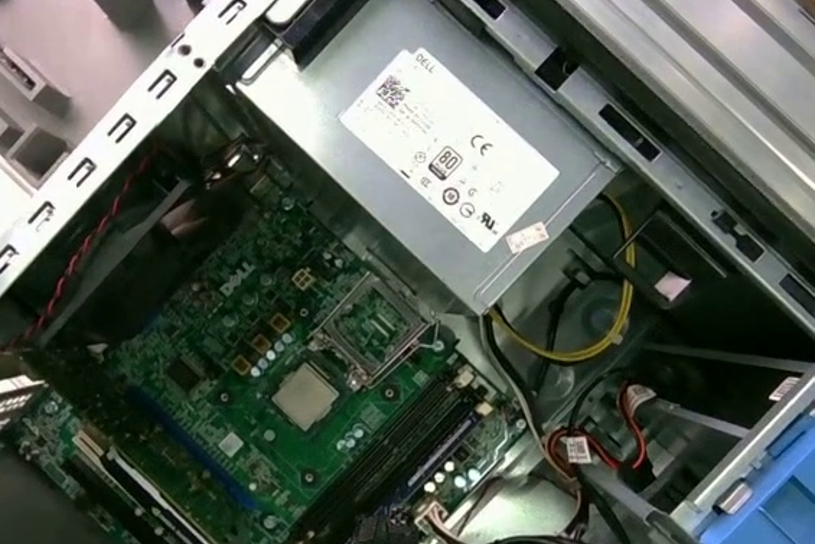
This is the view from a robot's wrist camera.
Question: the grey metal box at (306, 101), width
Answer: I'd estimate 78 mm.

